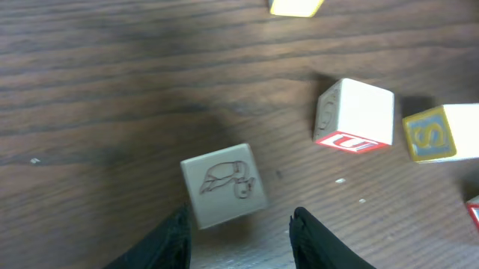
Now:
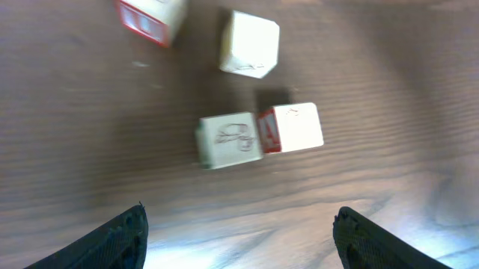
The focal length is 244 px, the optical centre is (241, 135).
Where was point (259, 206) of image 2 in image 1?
out of view
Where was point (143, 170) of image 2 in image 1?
out of view
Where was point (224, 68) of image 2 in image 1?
[421, 160]
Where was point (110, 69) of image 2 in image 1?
[316, 193]
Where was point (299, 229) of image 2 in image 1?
out of view
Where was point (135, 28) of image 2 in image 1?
[331, 143]
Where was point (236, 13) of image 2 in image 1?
[444, 106]
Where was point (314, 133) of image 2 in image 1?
out of view
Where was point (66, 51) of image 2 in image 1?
[273, 186]
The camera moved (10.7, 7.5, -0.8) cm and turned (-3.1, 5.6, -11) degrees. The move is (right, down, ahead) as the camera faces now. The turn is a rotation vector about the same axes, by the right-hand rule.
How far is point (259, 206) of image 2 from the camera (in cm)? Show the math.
Same point in image 1: out of view, so can't triangulate
Depth ≈ 17.2 cm
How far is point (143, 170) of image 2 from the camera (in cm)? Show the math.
Same point in image 1: out of view, so can't triangulate
Depth ≈ 15.2 cm
